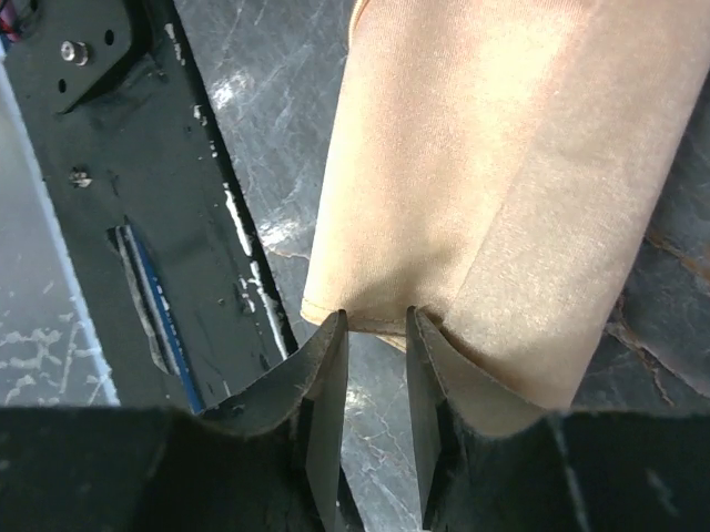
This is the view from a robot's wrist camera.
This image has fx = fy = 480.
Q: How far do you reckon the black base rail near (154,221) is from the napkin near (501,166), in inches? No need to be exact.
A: 6 in
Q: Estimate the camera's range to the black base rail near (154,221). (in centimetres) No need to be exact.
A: 22 cm
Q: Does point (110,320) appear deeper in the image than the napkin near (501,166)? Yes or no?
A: yes
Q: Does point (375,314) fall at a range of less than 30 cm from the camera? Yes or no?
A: yes
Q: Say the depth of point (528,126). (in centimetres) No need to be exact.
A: 13 cm
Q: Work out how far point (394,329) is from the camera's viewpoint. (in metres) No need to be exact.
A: 0.15 m
